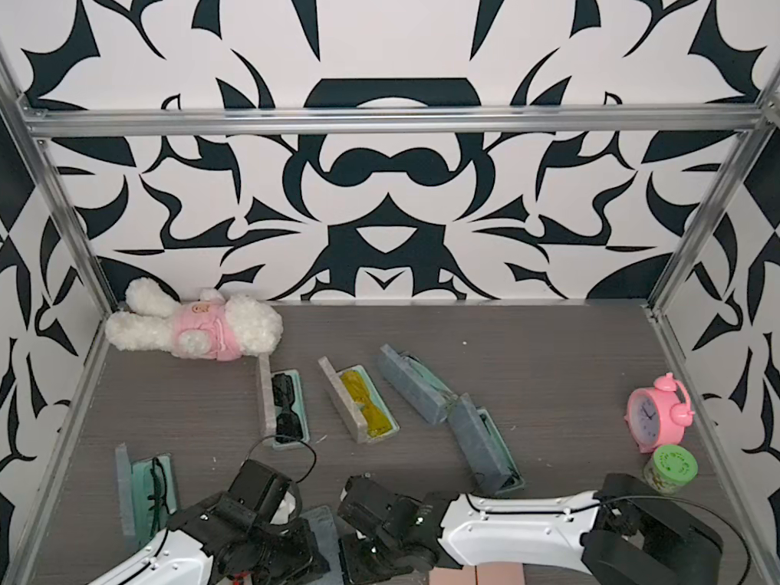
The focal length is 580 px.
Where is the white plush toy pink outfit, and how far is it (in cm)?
(225, 329), 106.9 cm
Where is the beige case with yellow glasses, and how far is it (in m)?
(361, 405), 1.050 m
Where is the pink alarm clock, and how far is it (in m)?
(657, 415), 0.944 m
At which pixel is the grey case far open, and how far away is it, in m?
(435, 400), 0.981 m
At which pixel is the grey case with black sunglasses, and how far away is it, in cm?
(284, 418), 103.0 cm
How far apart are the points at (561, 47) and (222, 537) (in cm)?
84.2
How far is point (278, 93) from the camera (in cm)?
93.1
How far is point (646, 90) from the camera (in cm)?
92.9
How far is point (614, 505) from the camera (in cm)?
50.0
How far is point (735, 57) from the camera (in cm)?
88.7
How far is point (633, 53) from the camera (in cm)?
88.5
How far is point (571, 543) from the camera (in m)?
0.504
